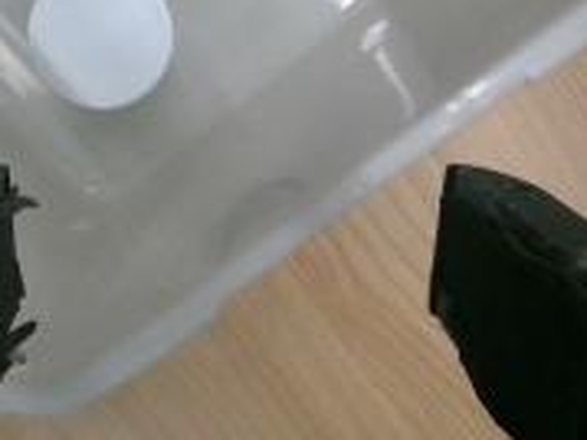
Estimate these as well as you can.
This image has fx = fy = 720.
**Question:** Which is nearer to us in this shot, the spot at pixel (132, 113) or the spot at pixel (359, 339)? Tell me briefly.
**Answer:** Looks like the spot at pixel (132, 113).

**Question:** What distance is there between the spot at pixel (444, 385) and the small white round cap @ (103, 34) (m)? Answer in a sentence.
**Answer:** My estimate is 0.196 m.

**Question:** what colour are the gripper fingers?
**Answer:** very dark, almost black

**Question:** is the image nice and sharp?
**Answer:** no, it's fairly blurry and low in detail.

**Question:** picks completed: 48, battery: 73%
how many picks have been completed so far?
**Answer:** 48 picks

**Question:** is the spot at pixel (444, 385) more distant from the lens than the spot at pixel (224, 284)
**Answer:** yes

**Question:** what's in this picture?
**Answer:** a clear plastic container with a white round object in it sits on a wood-grain surface, with dark gripper fingers at the edges.

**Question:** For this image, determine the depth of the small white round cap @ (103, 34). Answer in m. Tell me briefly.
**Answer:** Approximately 0.188 m.

